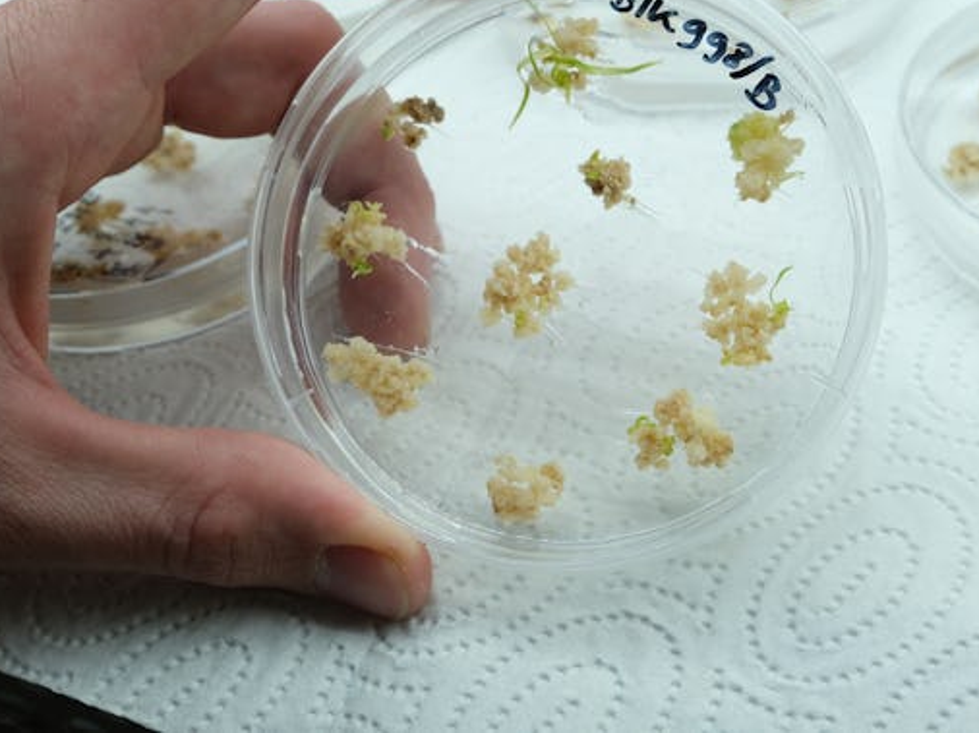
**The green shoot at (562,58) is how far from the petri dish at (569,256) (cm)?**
Straight line: 2.9 centimeters.

